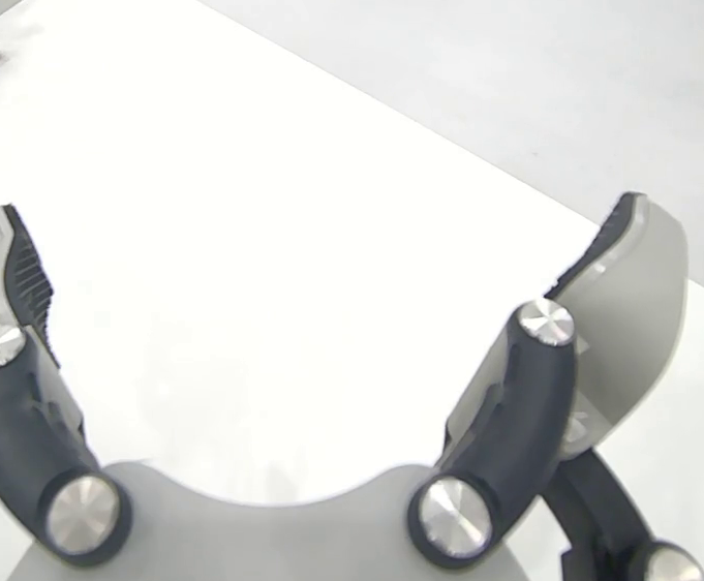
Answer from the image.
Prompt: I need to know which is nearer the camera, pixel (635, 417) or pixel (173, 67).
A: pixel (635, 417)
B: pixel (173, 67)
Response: A

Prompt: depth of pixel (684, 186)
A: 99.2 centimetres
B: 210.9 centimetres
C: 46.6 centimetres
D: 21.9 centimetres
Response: A

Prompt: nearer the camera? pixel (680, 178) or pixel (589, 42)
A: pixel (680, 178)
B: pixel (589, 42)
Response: A

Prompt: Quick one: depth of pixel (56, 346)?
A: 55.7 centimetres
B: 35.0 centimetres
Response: B

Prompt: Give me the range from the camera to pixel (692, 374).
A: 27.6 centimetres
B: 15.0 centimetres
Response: A

